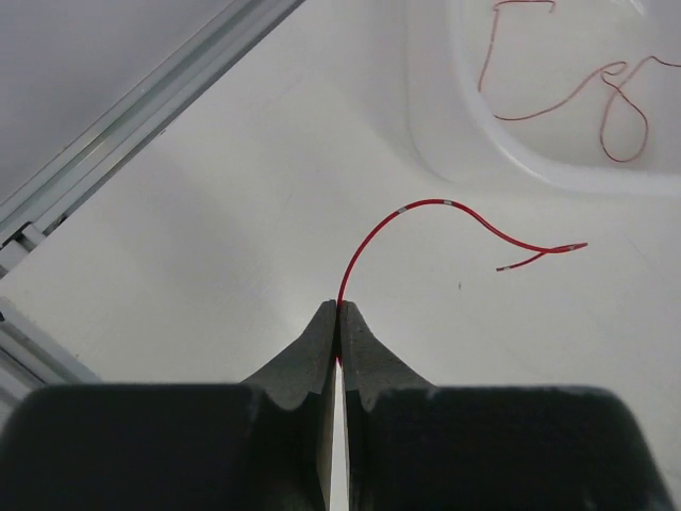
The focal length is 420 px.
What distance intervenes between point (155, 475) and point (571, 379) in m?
0.493

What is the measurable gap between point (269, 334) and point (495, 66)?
353mm

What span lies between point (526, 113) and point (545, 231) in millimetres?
125

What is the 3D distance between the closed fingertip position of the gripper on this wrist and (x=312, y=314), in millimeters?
234

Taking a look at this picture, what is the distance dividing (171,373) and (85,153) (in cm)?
20.7

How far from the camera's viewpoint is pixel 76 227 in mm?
351

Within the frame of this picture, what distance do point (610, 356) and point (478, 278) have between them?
0.179 metres

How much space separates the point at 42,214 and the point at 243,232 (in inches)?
6.74

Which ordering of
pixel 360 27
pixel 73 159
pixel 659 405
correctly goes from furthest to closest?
pixel 659 405 → pixel 360 27 → pixel 73 159

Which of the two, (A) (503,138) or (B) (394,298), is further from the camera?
(B) (394,298)

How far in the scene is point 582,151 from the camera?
43.3 cm

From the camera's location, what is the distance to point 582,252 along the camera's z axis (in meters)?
0.433

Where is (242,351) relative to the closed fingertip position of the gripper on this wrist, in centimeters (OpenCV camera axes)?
(-7.6, 6.1, 22.1)

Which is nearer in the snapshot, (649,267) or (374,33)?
(374,33)

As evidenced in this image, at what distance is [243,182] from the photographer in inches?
14.72

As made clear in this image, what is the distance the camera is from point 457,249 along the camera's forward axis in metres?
0.407

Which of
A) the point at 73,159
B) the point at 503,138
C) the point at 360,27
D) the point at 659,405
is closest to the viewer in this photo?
the point at 503,138

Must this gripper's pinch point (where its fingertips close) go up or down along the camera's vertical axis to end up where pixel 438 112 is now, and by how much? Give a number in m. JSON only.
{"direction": "up", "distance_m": 0.132}

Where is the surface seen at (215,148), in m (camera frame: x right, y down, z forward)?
(-0.101, -0.103, 0.371)

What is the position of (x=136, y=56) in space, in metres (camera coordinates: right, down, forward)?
(-0.166, -0.180, 0.359)

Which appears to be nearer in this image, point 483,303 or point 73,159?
point 73,159

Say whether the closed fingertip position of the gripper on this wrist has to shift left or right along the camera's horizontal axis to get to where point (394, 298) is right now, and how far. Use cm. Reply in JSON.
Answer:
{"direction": "right", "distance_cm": 6.4}

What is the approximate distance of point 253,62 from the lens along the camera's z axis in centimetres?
38.0

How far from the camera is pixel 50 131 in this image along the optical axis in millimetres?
351

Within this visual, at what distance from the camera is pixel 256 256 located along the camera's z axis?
14.72 inches

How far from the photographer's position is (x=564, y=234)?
0.429 meters

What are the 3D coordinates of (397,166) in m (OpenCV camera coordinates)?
(0.066, -0.094, 0.399)
